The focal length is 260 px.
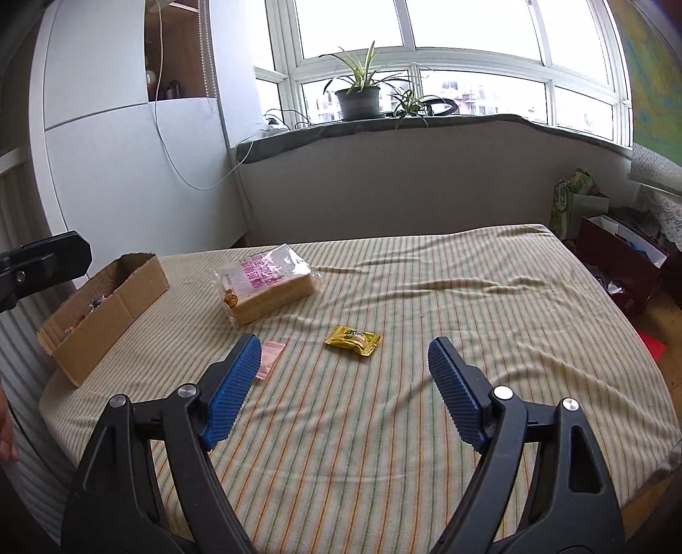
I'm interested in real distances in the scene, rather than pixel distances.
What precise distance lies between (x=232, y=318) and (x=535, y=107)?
1.835m

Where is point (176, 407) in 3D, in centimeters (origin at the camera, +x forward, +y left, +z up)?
(6.0, 5.0, -4.2)

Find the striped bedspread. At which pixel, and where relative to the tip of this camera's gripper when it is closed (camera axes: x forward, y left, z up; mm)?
(426, 405), offset (35, -60, -62)

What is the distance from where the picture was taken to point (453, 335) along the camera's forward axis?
0.717ft

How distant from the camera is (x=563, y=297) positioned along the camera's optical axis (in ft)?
0.713

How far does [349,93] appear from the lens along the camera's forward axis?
2.249ft

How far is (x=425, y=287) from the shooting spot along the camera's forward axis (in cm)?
28.7

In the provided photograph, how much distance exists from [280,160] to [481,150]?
24.40 inches

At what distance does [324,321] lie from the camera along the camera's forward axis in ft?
0.870

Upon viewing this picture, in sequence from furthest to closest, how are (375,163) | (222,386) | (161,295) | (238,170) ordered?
(238,170) → (375,163) → (161,295) → (222,386)

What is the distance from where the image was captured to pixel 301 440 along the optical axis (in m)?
0.155

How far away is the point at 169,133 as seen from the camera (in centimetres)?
51.6

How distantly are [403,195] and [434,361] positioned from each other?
715mm

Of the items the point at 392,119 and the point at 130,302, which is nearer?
the point at 130,302

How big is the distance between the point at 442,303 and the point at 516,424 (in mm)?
217

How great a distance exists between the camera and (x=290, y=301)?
0.298 m

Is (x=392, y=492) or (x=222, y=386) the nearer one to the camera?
(x=222, y=386)

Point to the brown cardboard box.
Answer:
(128, 298)

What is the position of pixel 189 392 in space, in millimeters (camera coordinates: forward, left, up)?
(67, 49, -39)
